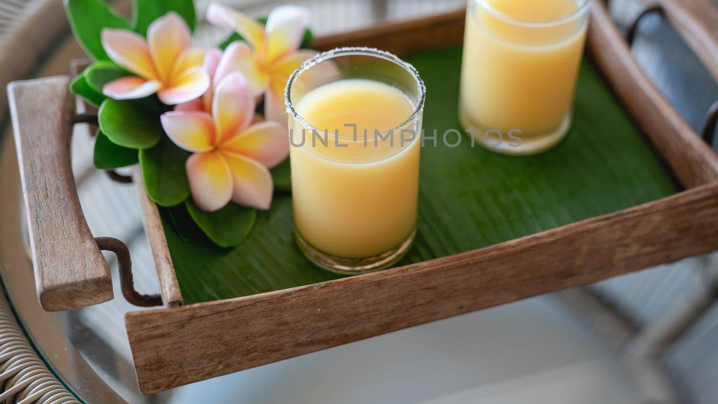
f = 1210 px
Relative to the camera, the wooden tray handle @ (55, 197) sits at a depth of 56.2 cm.
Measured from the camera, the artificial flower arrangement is 60.2 cm away.
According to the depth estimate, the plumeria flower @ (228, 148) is 61.3 cm from the camera.
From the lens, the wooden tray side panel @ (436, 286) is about 57.2 cm away.
